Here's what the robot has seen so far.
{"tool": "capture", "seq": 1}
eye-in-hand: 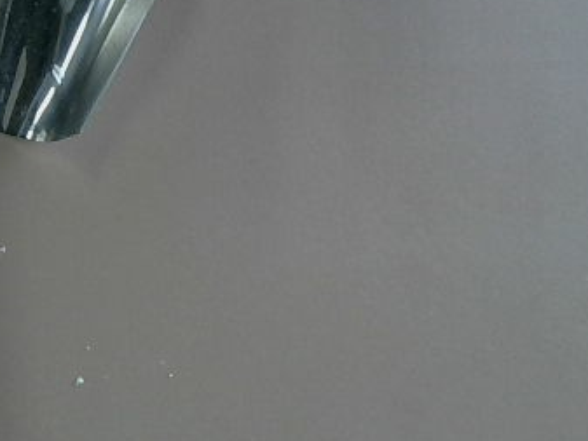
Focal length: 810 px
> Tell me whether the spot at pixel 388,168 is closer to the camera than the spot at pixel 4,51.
No.
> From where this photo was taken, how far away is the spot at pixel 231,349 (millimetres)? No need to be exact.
342
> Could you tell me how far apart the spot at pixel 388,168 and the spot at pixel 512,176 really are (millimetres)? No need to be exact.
54
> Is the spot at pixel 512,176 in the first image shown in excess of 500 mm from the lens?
No.
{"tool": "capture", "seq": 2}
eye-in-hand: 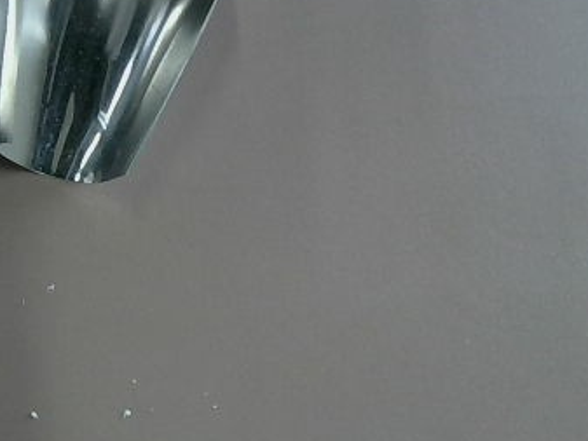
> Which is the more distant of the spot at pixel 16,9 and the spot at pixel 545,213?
spot at pixel 545,213
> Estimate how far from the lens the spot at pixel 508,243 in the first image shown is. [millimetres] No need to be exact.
357
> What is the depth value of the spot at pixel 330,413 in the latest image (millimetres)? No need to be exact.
359
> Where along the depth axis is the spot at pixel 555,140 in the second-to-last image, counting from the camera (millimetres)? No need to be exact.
355
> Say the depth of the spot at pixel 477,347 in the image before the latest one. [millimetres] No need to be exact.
359
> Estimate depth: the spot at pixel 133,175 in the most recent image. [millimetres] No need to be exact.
341
